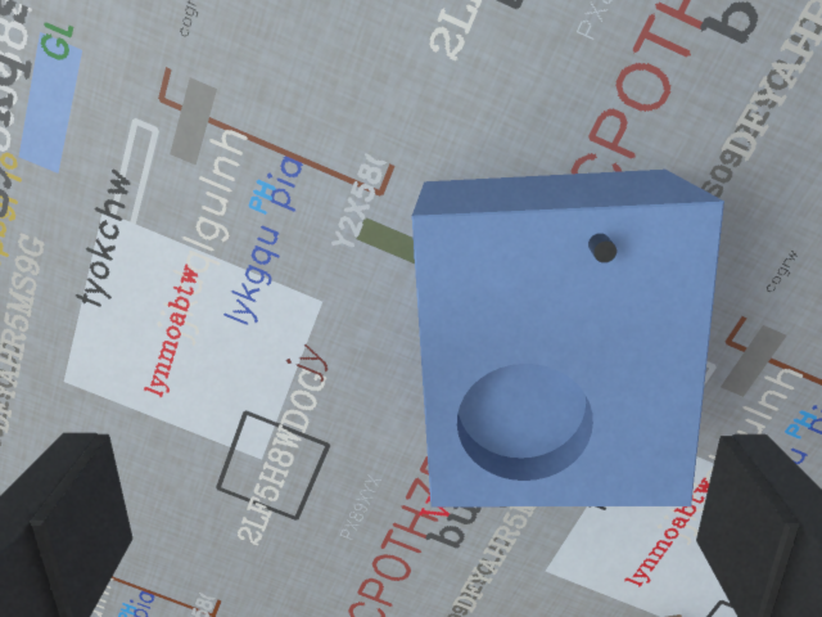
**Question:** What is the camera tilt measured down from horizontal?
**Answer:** 68 degrees

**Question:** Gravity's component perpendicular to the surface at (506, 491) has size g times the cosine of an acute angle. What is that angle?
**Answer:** 0 degrees

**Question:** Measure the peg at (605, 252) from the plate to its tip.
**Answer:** 0.7 cm

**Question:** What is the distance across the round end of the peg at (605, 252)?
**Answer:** 0.5 cm

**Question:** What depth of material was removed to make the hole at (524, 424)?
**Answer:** 1.1 cm

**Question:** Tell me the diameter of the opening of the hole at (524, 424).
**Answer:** 3.5 cm

